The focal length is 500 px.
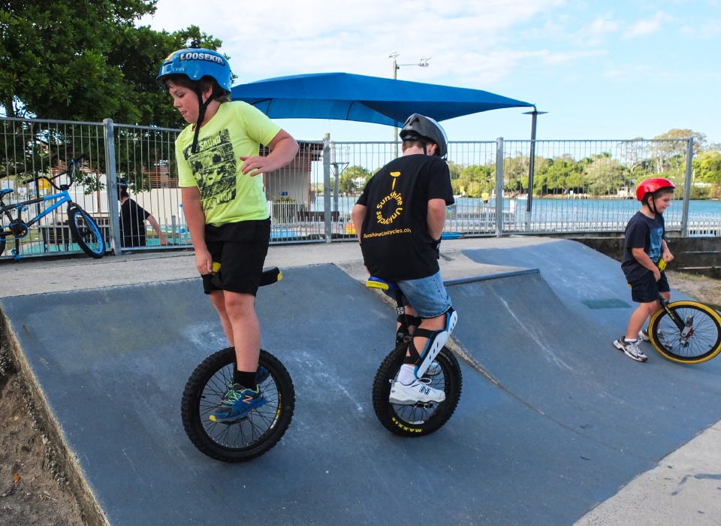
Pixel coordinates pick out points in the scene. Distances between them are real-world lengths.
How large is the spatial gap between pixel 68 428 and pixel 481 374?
2796 millimetres

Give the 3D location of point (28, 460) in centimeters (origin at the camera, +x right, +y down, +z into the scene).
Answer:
(-177, 105, 269)

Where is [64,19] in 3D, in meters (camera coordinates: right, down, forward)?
(-4.83, -3.98, 8.24)

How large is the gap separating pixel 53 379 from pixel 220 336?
1.10 m

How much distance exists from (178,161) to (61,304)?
73.8 inches

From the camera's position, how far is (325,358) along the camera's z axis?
3648mm

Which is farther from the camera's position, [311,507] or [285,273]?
[285,273]

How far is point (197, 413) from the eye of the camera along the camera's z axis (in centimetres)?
235

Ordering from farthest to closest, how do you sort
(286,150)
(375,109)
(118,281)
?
(375,109) > (118,281) > (286,150)

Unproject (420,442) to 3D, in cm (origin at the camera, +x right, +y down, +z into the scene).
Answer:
(35, 105, 295)

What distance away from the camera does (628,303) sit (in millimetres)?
6453

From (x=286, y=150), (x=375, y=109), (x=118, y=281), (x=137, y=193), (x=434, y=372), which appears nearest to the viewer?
(x=286, y=150)

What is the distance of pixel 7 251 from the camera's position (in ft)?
21.0

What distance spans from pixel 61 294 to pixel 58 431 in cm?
154

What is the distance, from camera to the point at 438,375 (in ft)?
10.2

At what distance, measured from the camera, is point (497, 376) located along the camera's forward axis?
3.96m

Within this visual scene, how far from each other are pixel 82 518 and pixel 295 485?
0.97 m

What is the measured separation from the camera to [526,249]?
7984 mm

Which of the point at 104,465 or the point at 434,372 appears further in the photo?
the point at 434,372

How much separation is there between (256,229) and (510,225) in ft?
28.5

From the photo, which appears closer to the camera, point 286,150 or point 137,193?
point 286,150

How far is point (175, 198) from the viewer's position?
7625mm

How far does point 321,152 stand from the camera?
28.6 ft
